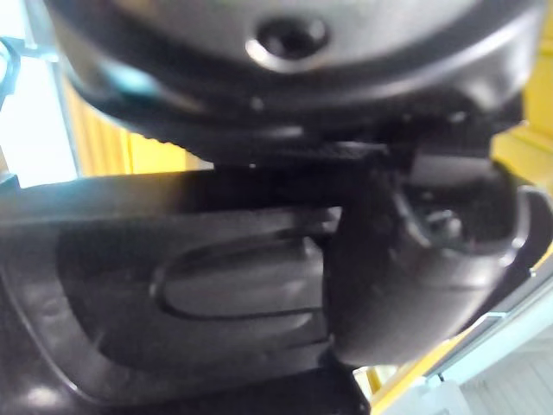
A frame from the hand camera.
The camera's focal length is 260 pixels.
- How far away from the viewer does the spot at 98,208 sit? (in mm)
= 74
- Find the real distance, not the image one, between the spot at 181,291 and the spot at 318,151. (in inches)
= 2.7
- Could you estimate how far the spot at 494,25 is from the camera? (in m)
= 0.042
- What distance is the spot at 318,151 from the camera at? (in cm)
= 6.1
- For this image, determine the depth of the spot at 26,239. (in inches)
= 2.8
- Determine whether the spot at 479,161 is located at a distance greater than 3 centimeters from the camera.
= Yes
